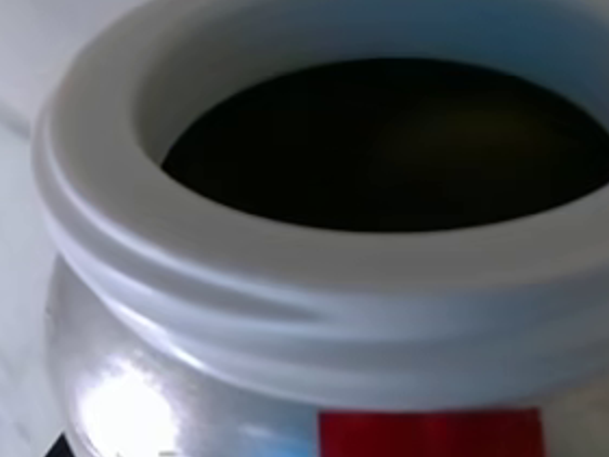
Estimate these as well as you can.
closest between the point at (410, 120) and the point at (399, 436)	point at (399, 436)
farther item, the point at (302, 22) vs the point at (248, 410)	point at (302, 22)
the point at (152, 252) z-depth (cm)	6.1
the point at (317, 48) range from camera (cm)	8.7
